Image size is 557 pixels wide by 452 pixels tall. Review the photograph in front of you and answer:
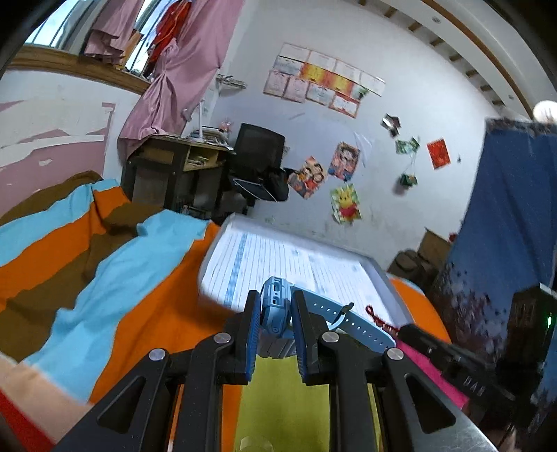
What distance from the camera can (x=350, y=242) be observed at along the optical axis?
2235 mm

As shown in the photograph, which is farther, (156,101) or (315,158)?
(315,158)

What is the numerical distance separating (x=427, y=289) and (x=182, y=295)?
4.738 feet

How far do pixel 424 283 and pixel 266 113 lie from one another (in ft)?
6.46

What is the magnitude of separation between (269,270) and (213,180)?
6.288ft

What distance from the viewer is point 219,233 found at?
356 millimetres

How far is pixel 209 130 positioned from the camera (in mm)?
1500

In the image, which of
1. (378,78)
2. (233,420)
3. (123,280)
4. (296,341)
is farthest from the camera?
(378,78)

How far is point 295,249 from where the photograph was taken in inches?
17.43

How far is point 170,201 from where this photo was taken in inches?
37.32

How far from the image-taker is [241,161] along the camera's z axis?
164.0 cm

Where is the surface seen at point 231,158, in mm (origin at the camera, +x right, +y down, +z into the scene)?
(-353, -669, 1610)

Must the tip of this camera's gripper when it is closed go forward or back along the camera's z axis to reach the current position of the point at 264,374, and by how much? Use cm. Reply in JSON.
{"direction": "forward", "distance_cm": 9.0}

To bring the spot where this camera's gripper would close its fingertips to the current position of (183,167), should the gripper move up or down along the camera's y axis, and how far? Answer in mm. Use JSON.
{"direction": "up", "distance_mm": 396}

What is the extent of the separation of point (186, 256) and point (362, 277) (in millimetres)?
370

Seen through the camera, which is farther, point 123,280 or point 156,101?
point 156,101

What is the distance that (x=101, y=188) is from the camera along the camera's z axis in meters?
0.61

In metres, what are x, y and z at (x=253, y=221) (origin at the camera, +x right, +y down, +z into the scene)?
(-0.045, -0.042, 0.441)

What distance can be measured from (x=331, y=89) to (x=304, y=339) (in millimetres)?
2295

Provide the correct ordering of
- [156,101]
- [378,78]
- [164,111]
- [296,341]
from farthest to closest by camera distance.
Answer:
1. [378,78]
2. [164,111]
3. [156,101]
4. [296,341]

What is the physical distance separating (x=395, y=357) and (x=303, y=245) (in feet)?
1.32

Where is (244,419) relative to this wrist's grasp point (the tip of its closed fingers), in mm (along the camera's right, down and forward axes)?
(-34, 161, 43)

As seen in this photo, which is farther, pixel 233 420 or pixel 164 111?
pixel 164 111

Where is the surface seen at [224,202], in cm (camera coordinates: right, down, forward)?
(-52.3, -40.3, 211.4)

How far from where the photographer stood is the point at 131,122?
0.75m

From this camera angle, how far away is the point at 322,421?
0.642 feet

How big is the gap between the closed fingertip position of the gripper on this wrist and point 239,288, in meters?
0.17
